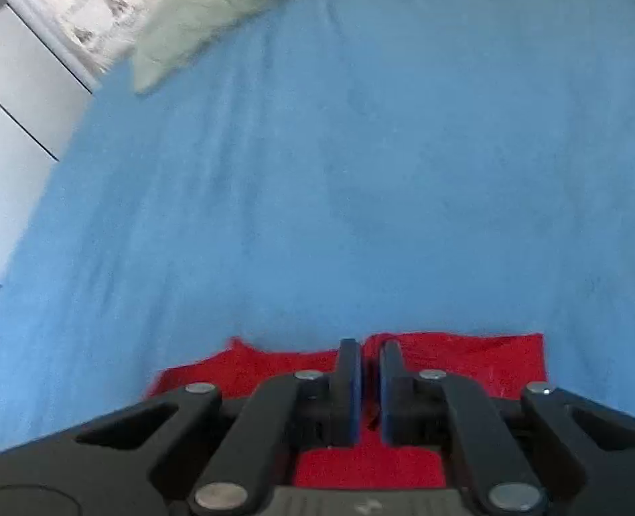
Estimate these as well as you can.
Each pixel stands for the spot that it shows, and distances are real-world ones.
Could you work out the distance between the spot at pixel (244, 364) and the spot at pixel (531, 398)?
~29.3 centimetres

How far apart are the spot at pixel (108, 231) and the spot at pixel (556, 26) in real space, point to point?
~60.3 centimetres

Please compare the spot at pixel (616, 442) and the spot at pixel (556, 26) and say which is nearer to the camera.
the spot at pixel (616, 442)

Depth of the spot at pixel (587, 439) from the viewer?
~6.6 centimetres

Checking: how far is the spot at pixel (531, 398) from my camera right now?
~8.6 centimetres

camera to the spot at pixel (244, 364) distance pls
~35.9 centimetres

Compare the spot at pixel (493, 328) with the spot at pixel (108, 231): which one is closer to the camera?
the spot at pixel (493, 328)

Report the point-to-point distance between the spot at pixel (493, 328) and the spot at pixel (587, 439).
~20.9 centimetres

